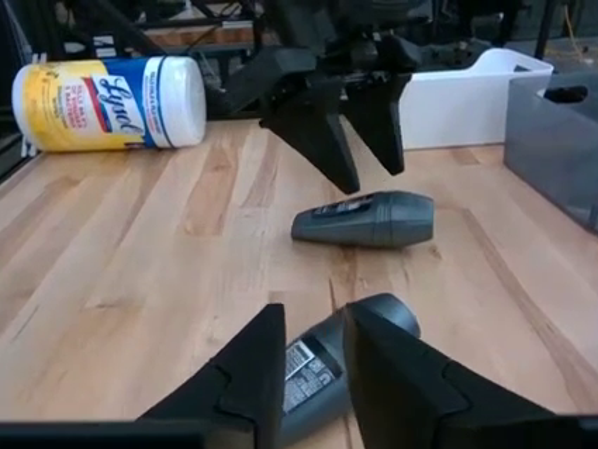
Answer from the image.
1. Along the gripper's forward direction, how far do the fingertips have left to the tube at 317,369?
Still 8.9cm.
